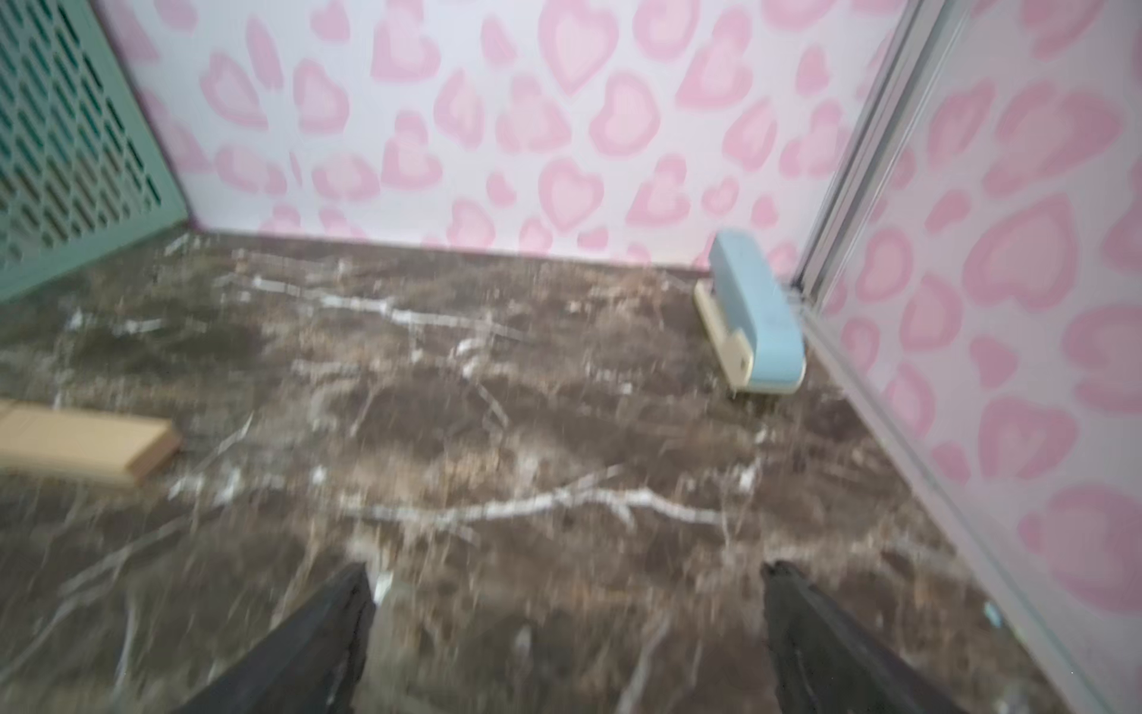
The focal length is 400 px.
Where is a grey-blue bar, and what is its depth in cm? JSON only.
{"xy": [757, 315], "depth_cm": 28.2}
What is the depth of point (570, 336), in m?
0.338
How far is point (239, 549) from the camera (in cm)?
18.9
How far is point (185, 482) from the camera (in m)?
0.213
